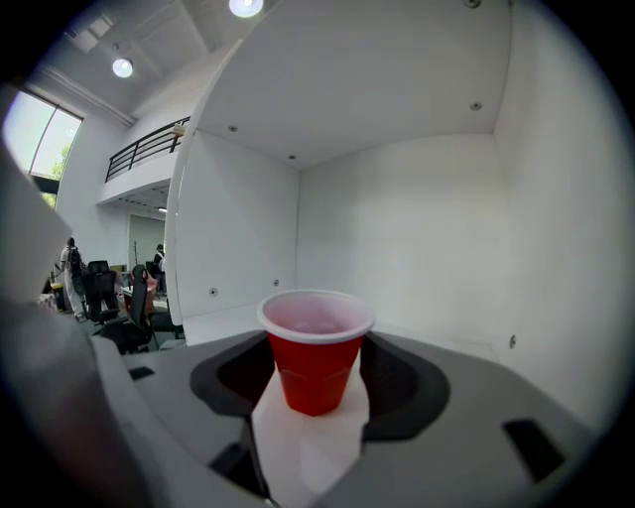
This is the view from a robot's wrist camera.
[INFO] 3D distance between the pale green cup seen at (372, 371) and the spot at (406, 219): Not in the image.
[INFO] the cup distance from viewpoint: 7.4 cm.
